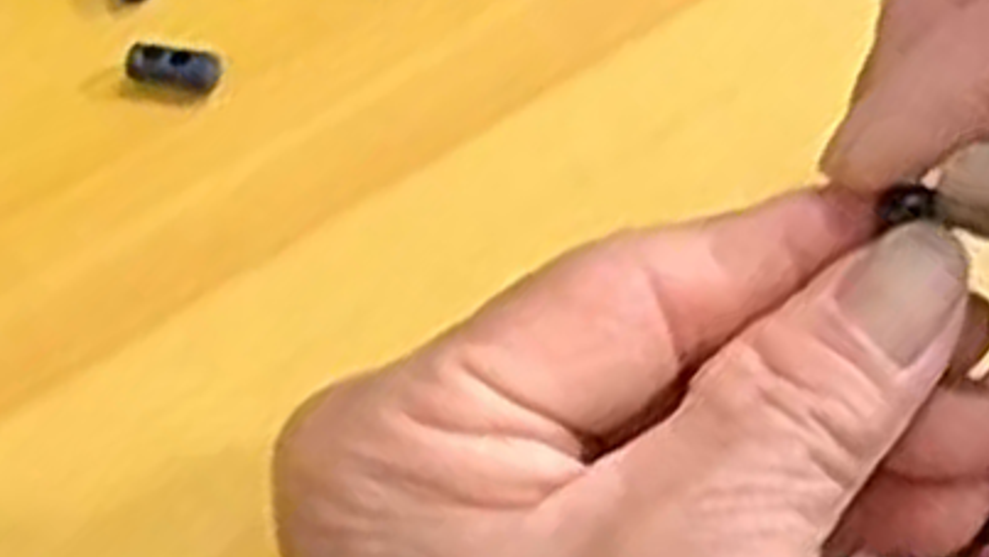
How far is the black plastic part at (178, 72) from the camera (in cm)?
36.3
